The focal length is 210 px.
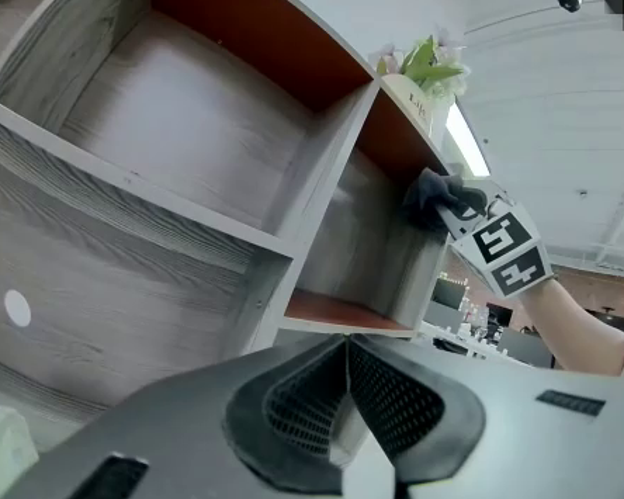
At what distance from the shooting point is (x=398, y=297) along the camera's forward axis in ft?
1.198

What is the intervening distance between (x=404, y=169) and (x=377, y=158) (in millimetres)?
54

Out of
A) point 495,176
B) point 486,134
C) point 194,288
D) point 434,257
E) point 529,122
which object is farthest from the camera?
point 495,176

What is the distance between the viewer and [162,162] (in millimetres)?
224

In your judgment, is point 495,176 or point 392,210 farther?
point 495,176

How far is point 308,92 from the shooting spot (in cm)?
25.4

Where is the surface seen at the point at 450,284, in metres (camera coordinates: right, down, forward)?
(1.486, 0.412, 2.002)

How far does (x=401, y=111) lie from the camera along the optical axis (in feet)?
0.710

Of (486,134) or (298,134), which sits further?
(486,134)

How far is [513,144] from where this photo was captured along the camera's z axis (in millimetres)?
1437

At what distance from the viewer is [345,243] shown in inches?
14.95

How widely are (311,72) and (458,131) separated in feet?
6.007

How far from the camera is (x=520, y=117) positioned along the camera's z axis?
3.702 feet

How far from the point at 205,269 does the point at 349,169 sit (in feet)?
0.906

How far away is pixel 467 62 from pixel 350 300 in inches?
78.62

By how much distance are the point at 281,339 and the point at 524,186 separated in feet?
10.756

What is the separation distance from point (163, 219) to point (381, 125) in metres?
0.310

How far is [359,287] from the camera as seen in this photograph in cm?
41.3

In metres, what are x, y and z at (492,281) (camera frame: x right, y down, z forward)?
(0.179, 0.037, 0.168)

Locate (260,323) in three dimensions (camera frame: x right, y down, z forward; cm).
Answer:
(-5.0, 7.1, 20.0)

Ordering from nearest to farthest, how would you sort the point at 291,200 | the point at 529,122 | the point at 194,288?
the point at 291,200 < the point at 194,288 < the point at 529,122

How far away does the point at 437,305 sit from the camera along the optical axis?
2000 mm

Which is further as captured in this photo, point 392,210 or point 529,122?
point 529,122
